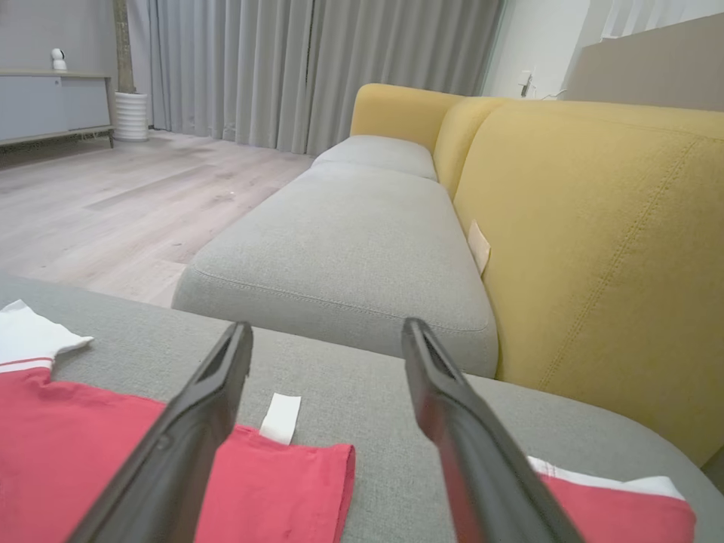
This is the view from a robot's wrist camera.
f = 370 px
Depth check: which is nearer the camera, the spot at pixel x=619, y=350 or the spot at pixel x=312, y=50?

Of the spot at pixel x=619, y=350 and the spot at pixel x=312, y=50, the camera is closer to the spot at pixel x=619, y=350.

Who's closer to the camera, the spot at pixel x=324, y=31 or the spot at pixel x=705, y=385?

Of the spot at pixel x=324, y=31 and the spot at pixel x=705, y=385, the lower depth value goes to the spot at pixel x=705, y=385.

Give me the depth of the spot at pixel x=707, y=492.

The camera depth at the spot at pixel x=707, y=492 is 35.7 cm.

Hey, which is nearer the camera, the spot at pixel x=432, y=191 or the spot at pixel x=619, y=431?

Comparing the spot at pixel x=432, y=191 and the spot at pixel x=619, y=431, the smaller distance from the camera belongs to the spot at pixel x=619, y=431.

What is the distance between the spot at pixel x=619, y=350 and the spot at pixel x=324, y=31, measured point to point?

The distance of the spot at pixel x=619, y=350 from the spot at pixel x=324, y=31 is about 354.5 cm.

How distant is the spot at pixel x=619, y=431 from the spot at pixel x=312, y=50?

A string stretched from the spot at pixel x=312, y=50 to the spot at pixel x=619, y=431 would measure 364.6 cm.

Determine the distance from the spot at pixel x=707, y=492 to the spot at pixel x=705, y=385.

The real-world distance between the spot at pixel x=707, y=492 and the spot at pixel x=705, y=385 is approximately 18.2 cm.

